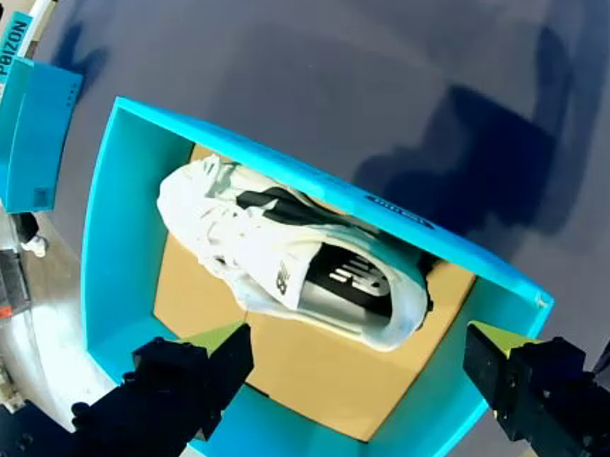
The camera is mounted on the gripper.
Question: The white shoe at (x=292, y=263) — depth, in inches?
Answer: 8.2 in

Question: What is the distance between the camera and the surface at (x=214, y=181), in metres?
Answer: 0.261 m

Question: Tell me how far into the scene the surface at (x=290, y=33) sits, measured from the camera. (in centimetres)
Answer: 30.1 cm

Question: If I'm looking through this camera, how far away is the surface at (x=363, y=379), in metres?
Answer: 0.313 m

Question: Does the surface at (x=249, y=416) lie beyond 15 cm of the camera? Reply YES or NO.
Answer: YES

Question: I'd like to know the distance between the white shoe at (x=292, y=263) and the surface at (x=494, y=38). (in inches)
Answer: 12.4 in

